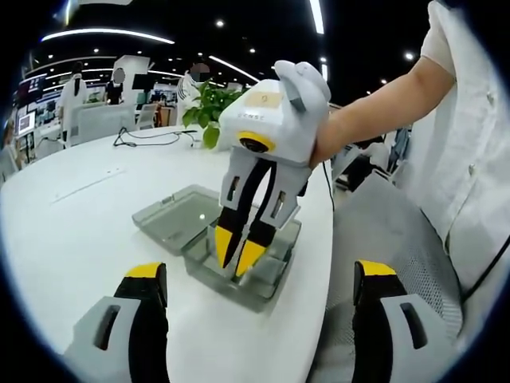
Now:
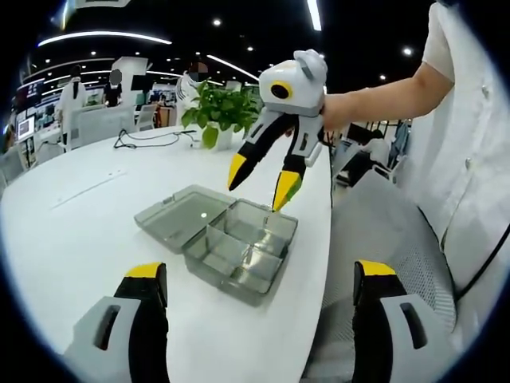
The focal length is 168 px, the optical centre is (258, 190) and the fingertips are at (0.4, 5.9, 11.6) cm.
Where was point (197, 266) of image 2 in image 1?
[196, 269]
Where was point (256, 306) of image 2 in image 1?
[259, 310]
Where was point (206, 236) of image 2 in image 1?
[207, 238]
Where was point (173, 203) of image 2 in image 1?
[172, 202]
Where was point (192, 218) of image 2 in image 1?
[191, 219]
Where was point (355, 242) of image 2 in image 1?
[357, 245]
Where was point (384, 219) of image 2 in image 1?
[386, 222]
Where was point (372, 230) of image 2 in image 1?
[374, 233]
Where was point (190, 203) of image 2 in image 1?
[189, 204]
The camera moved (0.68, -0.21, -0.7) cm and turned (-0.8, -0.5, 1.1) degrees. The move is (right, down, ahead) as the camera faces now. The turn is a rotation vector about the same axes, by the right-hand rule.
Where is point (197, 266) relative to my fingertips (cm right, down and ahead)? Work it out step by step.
In image 1: (196, 269)
Lens distortion: too large to triangulate
Estimated depth ≈ 18.2 cm
Right of the camera ≈ -7.5 cm
Down from the camera ≈ 9.4 cm
Offset = (right, down, depth) - fingertips = (-7.5, 9.4, 18.2) - (0.4, 5.9, 11.6) = (-7.9, 3.5, 6.6) cm
If I closed now, would that point be between the fingertips? no
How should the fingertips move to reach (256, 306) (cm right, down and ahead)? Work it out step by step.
In image 1: (259, 310)
Lens distortion: too large to triangulate
Estimated depth ≈ 17.7 cm
Right of the camera ≈ -0.2 cm
Down from the camera ≈ 14.6 cm
Offset = (right, down, depth) - fingertips = (-0.2, 14.6, 17.7) - (0.4, 5.9, 11.6) = (-0.6, 8.7, 6.1) cm
If I closed now, would that point be between the fingertips? no
